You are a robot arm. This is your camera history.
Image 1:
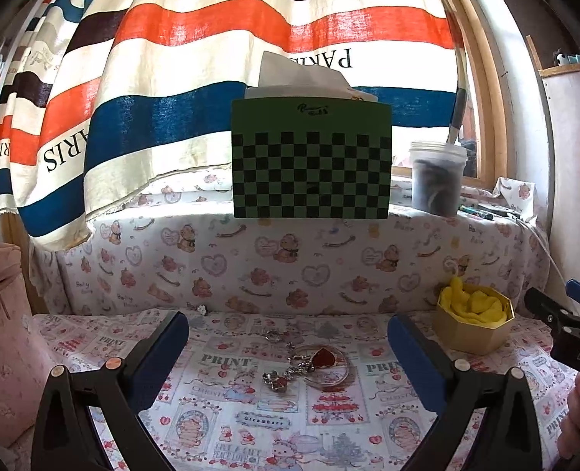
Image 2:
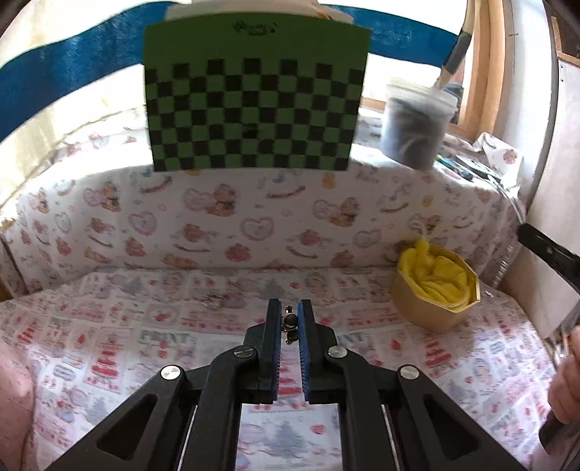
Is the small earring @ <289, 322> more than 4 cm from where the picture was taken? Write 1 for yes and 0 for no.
1

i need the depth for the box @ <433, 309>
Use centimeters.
The box @ <433, 309> sits about 21.0 cm away.

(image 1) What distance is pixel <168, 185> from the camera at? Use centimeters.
Estimated at 36.9 cm.

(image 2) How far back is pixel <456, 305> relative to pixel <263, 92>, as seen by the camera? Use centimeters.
Roughly 7.2 cm farther from the camera.

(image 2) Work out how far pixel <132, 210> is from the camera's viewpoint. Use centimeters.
I'd say 21.3 cm.

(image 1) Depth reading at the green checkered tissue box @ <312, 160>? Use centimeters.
Close to 23.2 cm.

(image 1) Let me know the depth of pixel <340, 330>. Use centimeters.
Looks like 27.1 cm.

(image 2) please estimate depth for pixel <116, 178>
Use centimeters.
I'd estimate 19.0 cm.

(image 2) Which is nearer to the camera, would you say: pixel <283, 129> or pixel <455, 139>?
The nearer one is pixel <283, 129>.

